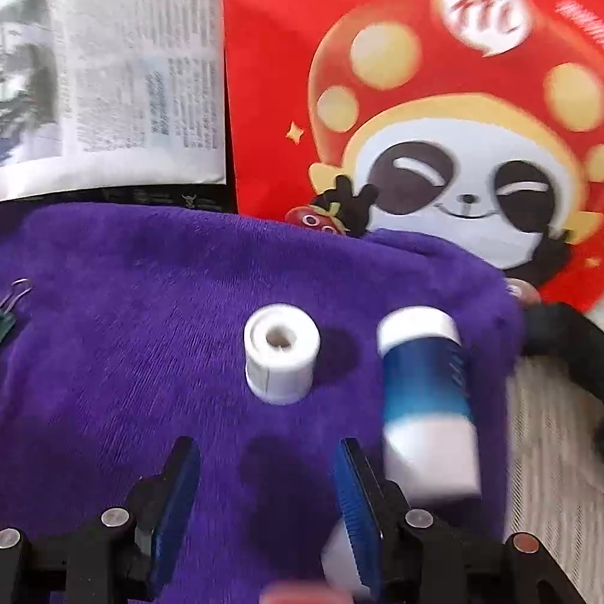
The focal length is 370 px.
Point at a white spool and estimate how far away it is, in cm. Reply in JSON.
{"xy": [282, 353], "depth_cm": 13.8}
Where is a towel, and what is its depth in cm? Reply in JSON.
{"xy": [115, 317], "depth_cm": 18.1}
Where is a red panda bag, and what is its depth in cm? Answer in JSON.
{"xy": [471, 94], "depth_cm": 10.0}
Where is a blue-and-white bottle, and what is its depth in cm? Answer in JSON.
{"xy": [425, 401], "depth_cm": 12.4}
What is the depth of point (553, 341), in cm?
16.1
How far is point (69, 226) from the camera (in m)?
0.18
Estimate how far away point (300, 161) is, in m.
0.15
